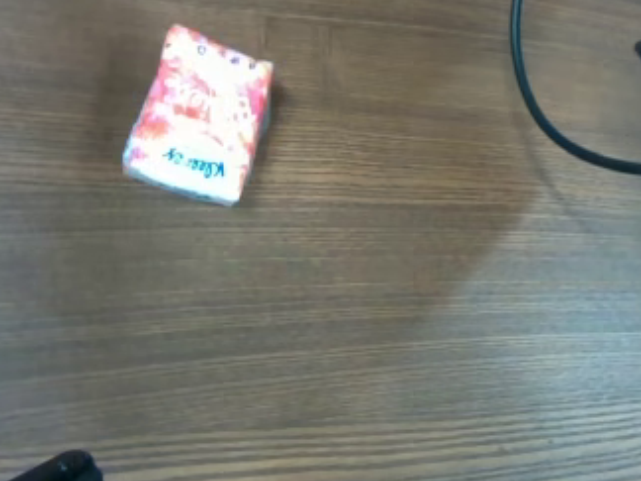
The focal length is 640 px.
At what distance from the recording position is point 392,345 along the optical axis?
1.160ft

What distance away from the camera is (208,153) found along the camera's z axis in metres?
0.316

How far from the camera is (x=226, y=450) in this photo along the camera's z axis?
1.064ft

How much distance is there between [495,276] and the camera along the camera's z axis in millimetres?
376

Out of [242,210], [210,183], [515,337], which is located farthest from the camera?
[515,337]

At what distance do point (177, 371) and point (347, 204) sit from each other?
124mm

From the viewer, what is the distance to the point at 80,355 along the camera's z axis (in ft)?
1.035

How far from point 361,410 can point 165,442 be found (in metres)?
0.099

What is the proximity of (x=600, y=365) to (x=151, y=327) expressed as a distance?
0.880 ft

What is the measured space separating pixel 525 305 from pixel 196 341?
192 millimetres

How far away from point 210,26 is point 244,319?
0.511ft

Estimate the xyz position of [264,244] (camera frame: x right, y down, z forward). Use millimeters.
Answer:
(-28, 2, 344)

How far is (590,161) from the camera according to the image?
15.54 inches

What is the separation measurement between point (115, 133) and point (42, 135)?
32 millimetres

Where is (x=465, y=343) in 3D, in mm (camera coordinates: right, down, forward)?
(85, 60, 365)

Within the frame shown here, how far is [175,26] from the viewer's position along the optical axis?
323mm

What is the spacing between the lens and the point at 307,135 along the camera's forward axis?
1.179ft

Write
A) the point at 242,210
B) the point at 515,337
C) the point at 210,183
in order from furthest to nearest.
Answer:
the point at 515,337, the point at 242,210, the point at 210,183

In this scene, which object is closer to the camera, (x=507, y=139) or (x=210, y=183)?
(x=210, y=183)

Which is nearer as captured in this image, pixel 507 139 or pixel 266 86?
pixel 266 86

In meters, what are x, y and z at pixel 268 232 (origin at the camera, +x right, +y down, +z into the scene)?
(-0.026, -0.004, 0.346)

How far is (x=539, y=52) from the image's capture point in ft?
1.338

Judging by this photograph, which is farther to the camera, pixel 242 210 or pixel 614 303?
pixel 614 303
